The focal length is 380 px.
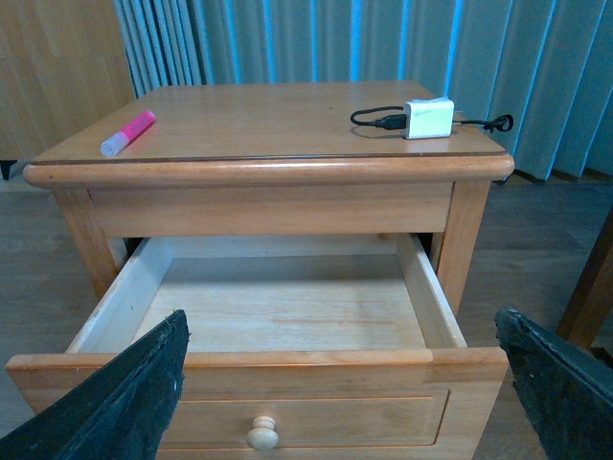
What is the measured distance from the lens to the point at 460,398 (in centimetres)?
29.7

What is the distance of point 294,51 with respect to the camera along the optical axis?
1.37 m

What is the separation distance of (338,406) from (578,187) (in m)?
1.75

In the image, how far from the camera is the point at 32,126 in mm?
1571

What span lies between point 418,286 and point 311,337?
5.52 inches

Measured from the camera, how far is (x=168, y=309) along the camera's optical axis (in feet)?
1.56

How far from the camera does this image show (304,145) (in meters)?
0.40

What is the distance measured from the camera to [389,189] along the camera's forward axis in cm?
39.4

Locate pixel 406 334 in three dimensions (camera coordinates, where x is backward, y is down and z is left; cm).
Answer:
(-44.1, 11.6, -11.5)

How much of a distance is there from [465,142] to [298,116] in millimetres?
222

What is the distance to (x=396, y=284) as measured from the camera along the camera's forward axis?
1.694 ft

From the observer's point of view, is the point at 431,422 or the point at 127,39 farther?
the point at 127,39

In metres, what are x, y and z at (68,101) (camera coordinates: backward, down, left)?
(-1.499, -0.530, 0.947)

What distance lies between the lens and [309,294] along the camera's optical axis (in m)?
0.50

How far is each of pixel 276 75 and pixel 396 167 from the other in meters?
1.19

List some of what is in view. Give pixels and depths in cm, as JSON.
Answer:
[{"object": "drawer", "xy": [286, 317], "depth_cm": 46.5}]

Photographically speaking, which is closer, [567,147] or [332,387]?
[332,387]
